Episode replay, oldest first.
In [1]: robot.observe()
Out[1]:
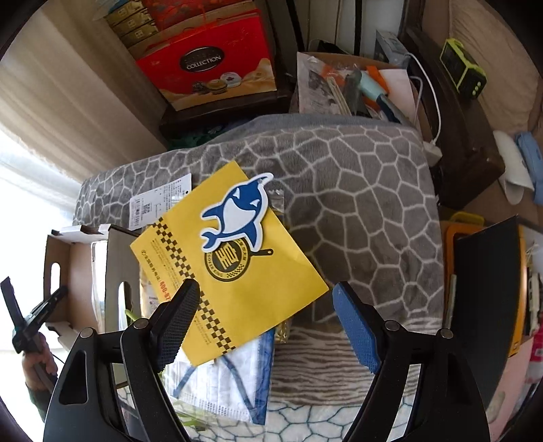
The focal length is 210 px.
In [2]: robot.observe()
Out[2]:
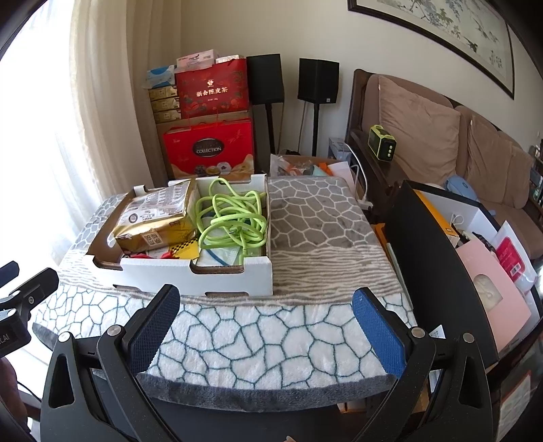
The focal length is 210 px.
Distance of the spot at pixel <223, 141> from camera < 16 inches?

no

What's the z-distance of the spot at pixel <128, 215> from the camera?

10.5 inches

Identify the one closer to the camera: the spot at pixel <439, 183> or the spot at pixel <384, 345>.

the spot at pixel <384, 345>

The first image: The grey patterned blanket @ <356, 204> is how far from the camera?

7.7 inches

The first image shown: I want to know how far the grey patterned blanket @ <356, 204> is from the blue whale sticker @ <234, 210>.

4.8 inches

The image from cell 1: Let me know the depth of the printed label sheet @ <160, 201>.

9.5 inches

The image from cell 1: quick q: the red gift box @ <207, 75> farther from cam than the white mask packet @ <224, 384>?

yes

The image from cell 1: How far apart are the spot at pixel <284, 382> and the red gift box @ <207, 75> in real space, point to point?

25.1 inches

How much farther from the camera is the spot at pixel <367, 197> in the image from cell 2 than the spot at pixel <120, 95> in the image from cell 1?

10.0 inches

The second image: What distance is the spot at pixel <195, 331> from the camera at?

7.8 inches

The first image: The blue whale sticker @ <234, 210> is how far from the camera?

6.3 inches

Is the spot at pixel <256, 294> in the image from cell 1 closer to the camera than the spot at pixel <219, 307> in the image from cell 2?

yes

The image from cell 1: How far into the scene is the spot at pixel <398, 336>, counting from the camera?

2.4 inches

